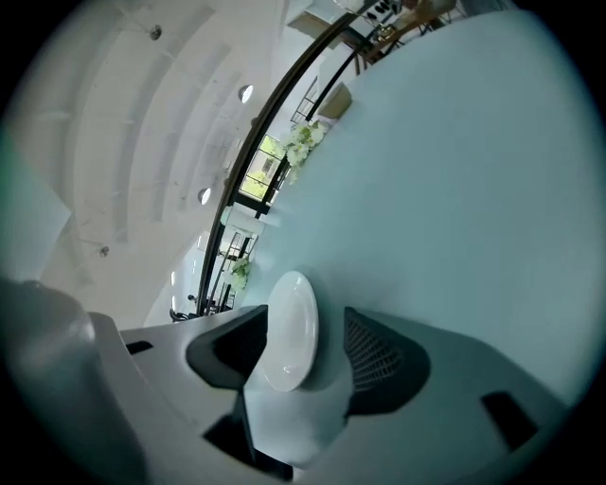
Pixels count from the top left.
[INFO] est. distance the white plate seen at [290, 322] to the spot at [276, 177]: 30.8 in
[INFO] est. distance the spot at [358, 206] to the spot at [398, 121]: 4.8 in
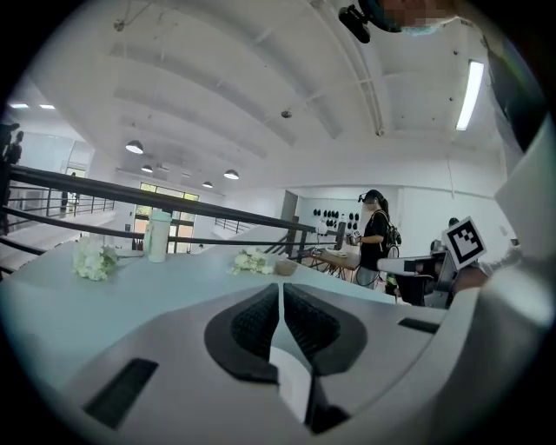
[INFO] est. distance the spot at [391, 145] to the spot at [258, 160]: 175.6 in
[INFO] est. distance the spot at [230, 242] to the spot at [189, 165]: 237.4 in
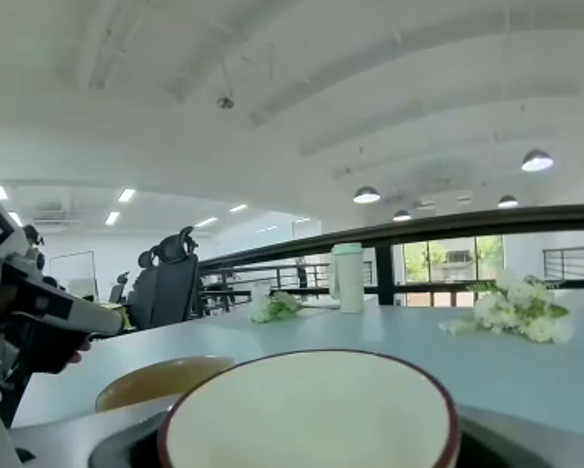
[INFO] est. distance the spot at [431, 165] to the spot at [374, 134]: 67.0 in
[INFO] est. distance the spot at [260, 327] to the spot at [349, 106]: 170.2 in
